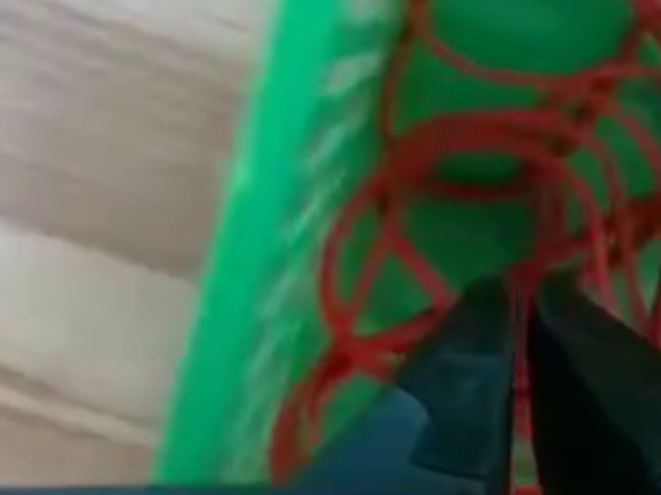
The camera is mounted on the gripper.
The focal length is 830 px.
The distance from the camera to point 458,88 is 0.121 m.
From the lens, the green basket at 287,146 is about 0.075 m away.
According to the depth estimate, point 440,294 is 0.127 m from the camera.
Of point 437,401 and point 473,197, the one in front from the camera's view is point 437,401.
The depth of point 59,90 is 0.124 m.
